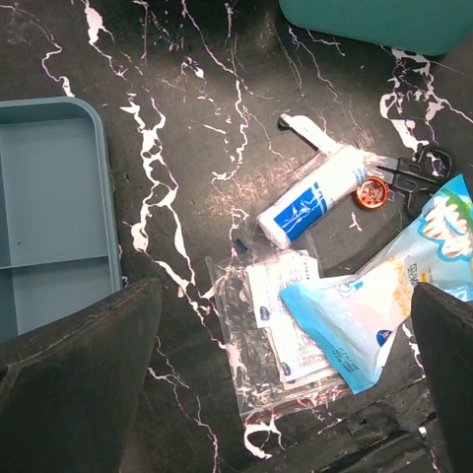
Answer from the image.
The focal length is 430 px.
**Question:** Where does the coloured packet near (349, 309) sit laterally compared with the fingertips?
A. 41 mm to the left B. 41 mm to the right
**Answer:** B. 41 mm to the right

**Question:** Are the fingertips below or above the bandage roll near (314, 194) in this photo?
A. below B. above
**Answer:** A. below

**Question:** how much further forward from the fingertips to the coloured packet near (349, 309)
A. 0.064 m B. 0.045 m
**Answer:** A. 0.064 m

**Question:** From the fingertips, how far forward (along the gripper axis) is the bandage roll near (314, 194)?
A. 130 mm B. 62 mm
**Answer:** A. 130 mm

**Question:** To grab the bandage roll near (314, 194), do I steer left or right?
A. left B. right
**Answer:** B. right

